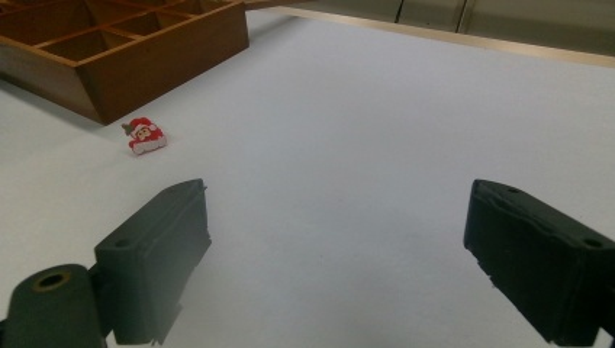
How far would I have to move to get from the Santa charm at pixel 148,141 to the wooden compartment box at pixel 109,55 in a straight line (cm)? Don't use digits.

Eight centimetres

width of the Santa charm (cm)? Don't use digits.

Two centimetres

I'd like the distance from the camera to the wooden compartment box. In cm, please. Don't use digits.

Twenty-four centimetres

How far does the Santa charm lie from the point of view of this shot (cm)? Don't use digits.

Twenty-three centimetres

